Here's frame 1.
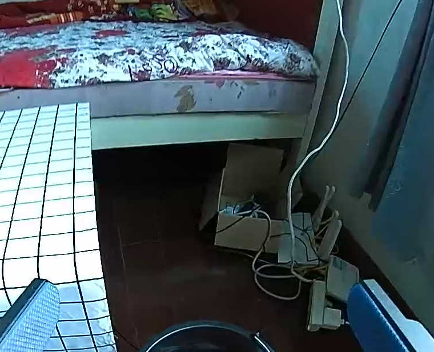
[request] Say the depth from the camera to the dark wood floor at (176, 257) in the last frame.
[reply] 98.6 centimeters
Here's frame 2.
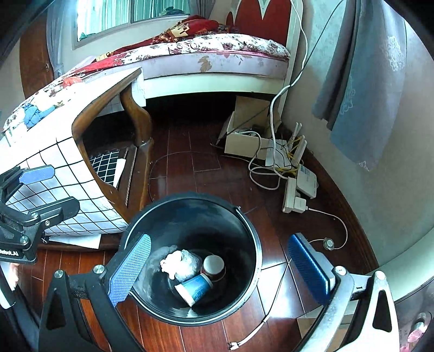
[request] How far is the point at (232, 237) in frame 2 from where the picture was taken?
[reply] 34.9 centimeters
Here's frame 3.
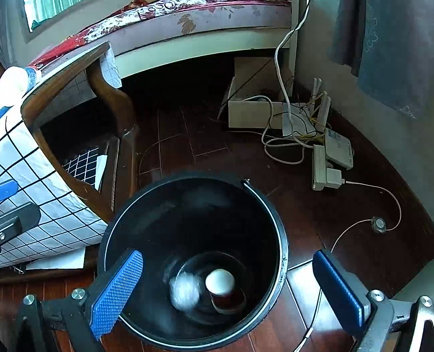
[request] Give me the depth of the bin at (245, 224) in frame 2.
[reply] 28.1 centimeters
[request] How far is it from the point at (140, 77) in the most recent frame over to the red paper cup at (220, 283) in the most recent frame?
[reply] 86.1 centimeters
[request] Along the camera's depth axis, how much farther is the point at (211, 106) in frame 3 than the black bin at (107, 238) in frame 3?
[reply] 66.2 centimeters
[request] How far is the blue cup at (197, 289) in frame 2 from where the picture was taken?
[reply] 35.4 centimeters
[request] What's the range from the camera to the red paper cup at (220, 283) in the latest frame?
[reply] 32.3 centimeters
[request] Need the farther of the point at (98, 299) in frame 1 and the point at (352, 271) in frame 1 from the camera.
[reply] the point at (352, 271) in frame 1
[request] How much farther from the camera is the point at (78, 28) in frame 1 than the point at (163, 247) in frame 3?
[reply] 84.2 centimeters
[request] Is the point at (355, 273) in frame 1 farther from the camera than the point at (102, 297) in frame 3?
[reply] yep
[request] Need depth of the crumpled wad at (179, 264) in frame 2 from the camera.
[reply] 40.2 centimeters
